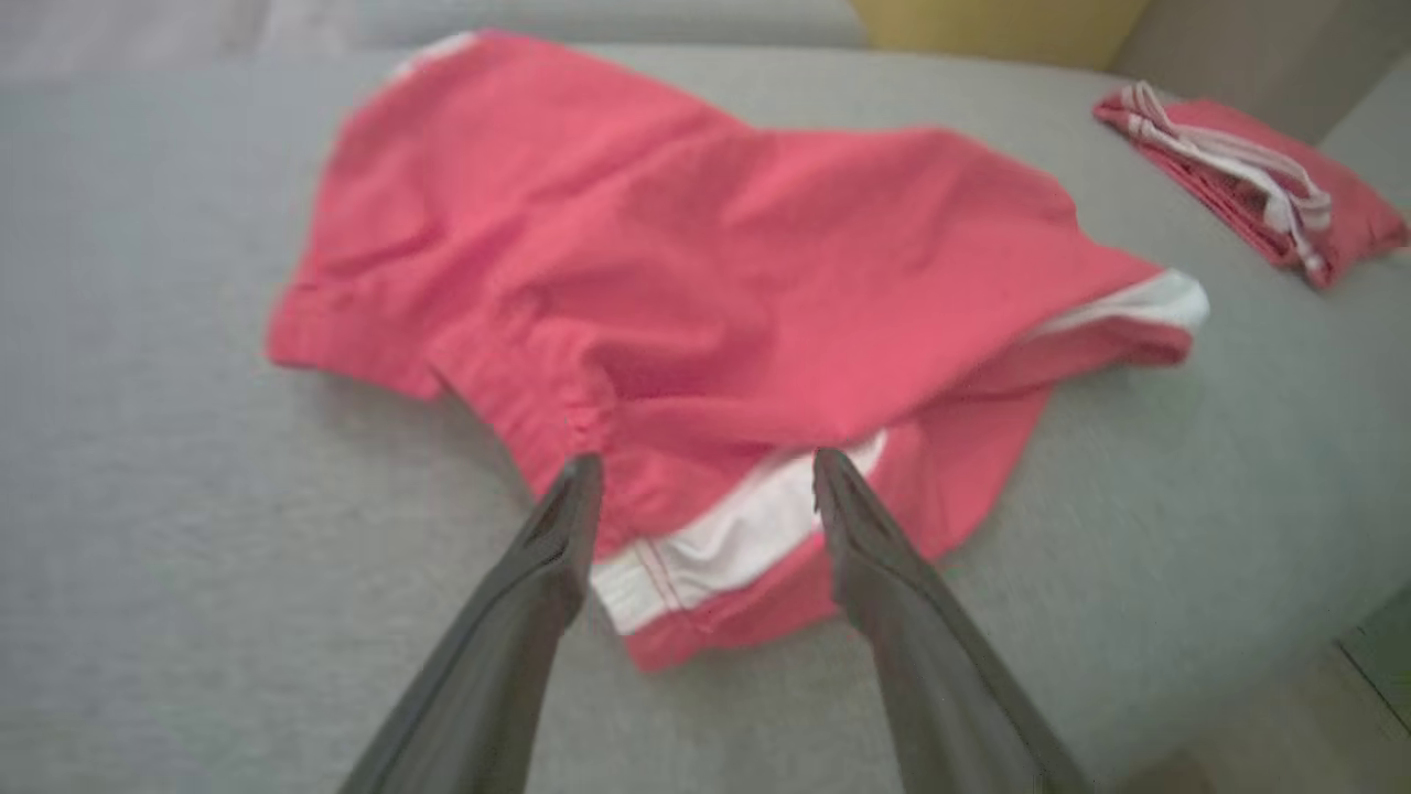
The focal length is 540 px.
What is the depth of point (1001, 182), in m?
0.22
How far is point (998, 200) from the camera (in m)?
0.22
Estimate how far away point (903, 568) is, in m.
0.08
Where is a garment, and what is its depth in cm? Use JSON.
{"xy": [702, 293], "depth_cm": 16.4}
